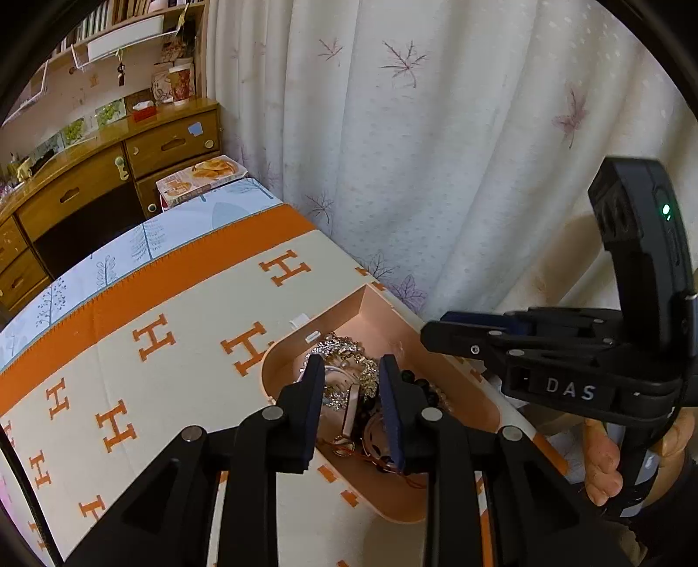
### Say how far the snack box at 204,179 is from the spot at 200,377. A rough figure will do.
24 inches

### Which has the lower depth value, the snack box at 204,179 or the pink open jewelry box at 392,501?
The pink open jewelry box

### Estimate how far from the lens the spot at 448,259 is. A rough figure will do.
12 inches

